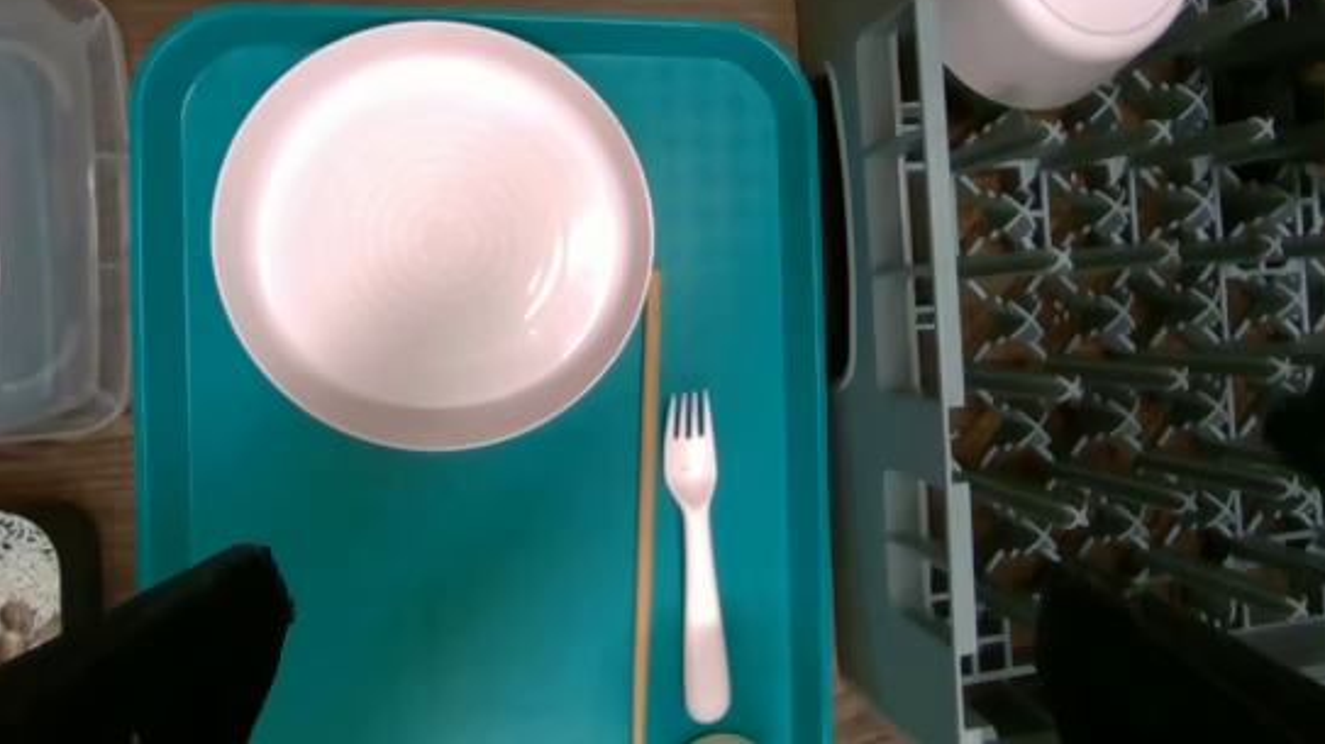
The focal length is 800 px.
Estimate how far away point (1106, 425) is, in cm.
39.6
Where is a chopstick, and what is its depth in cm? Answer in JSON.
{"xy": [652, 296], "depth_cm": 37.5}
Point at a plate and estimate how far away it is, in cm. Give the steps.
Position in the image: (435, 228)
Edge pixels: (213, 236), (652, 236)
Apparent size = 652 - 213 = 439 px
True size ≈ 18.6 cm
Depth = focal length × true size / apparent size = 800 × 18.6 / 439 = 33.9 cm
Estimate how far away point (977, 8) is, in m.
0.327
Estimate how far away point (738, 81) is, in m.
0.389
